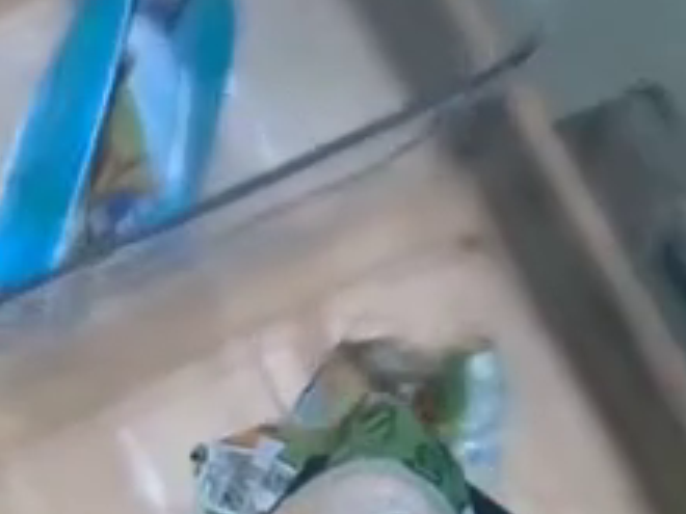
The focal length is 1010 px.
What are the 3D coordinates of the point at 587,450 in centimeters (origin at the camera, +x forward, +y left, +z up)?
(35.4, -8.4, -6.7)

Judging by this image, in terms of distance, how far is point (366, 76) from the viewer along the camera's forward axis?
0.391m

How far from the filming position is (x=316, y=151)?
37.8cm

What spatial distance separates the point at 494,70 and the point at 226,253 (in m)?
0.125

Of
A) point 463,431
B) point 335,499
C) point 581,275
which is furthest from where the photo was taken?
point 581,275

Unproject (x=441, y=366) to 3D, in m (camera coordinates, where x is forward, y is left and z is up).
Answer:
(0.343, -0.033, -0.037)

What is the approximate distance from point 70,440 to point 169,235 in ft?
0.268

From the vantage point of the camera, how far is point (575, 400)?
359 millimetres

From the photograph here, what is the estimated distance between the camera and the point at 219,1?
37.6 centimetres

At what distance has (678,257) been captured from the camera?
369mm

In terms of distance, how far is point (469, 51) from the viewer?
14.66 inches

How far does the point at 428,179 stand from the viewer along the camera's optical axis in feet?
1.248

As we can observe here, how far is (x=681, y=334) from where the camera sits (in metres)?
0.353

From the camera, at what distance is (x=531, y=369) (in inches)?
14.21

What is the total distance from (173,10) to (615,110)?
0.167 metres

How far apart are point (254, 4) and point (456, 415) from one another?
178 millimetres

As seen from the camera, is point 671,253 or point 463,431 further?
point 671,253

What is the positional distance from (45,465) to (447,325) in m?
0.149

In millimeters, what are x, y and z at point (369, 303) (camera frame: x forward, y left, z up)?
(363, -9, -17)

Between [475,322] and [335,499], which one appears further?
[475,322]

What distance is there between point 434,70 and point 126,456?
17.8 cm

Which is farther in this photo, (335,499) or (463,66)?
(463,66)

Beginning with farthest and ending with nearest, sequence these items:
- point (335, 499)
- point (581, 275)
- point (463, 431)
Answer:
point (581, 275)
point (463, 431)
point (335, 499)
